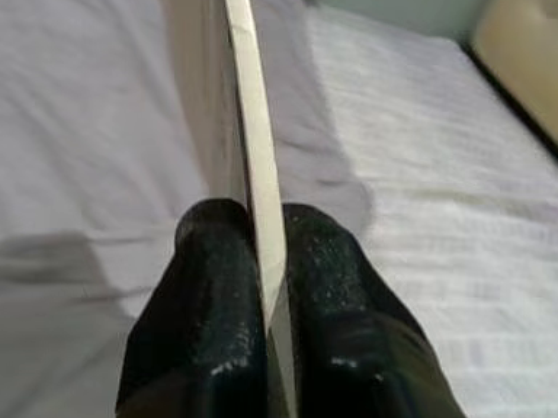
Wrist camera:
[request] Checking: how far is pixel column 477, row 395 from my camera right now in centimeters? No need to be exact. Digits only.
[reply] 51
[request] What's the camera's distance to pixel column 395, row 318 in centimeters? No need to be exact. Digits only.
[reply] 7
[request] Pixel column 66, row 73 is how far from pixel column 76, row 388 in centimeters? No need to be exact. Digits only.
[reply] 37
